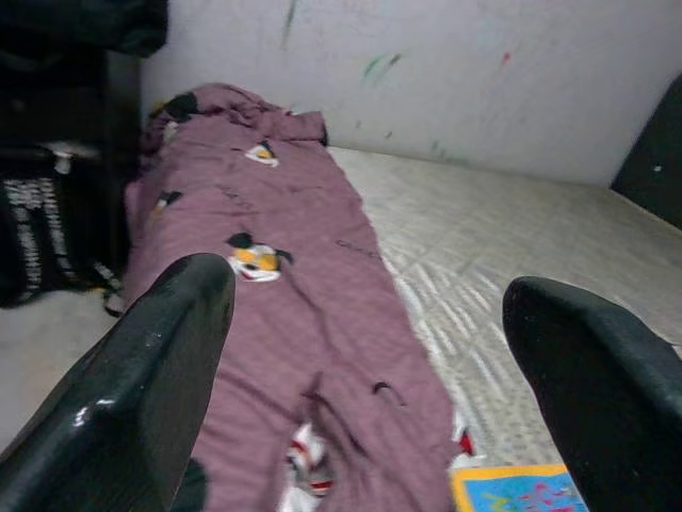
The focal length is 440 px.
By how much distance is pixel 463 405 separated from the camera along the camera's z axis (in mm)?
577

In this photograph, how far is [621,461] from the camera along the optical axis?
0.064m

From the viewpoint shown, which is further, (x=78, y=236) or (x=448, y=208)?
(x=448, y=208)

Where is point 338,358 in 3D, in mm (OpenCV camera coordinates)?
(-6, 131, 555)

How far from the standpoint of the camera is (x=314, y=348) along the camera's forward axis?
56.5 centimetres

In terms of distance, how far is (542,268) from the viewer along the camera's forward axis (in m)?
0.988

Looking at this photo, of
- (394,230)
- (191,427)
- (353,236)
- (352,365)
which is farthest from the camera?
(394,230)

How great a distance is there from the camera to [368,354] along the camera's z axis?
0.574 m

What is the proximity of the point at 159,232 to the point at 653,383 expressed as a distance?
76.8 centimetres

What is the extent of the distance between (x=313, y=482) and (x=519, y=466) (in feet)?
0.937

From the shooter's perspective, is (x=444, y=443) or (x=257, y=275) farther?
(x=257, y=275)

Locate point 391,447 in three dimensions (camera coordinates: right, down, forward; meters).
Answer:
(0.049, 0.193, 0.437)

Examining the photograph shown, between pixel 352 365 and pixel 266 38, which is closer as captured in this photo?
pixel 352 365

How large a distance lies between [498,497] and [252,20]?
1193 millimetres

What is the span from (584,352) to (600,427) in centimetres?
1.2

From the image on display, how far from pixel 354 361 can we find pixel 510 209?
2.970 ft

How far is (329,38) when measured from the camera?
1.224m

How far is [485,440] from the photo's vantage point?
0.538 metres

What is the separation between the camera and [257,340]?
55.5cm

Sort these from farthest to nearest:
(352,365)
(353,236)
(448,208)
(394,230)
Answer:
1. (448,208)
2. (394,230)
3. (353,236)
4. (352,365)

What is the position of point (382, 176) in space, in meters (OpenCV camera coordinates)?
(0.111, -0.228, 1.244)

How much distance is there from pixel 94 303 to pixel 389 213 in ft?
2.460

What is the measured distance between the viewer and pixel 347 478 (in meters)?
0.372
